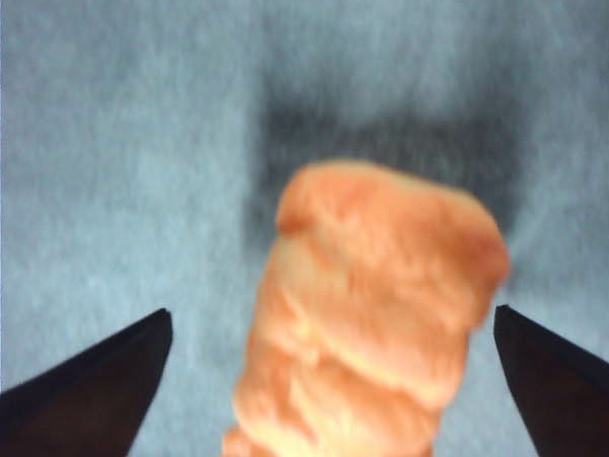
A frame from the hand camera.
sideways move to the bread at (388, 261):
1.2 cm to the right
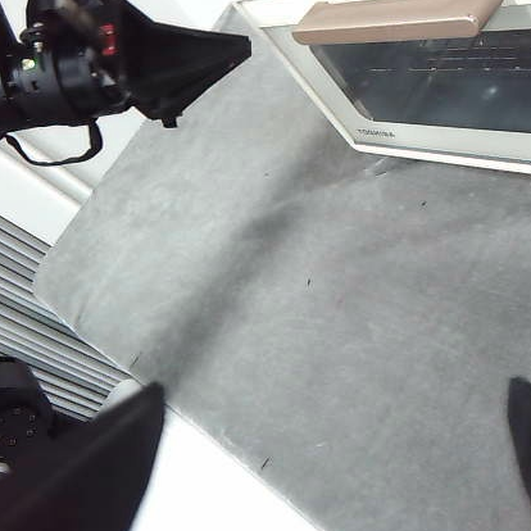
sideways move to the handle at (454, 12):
5.7 cm to the right
